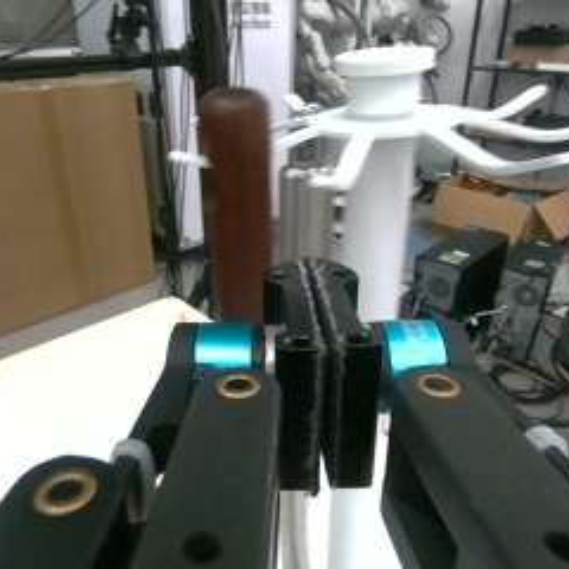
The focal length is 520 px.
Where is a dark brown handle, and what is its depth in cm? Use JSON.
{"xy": [238, 202], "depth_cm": 15.0}
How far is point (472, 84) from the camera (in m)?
3.15
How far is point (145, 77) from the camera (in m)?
2.23
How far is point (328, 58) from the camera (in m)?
2.78
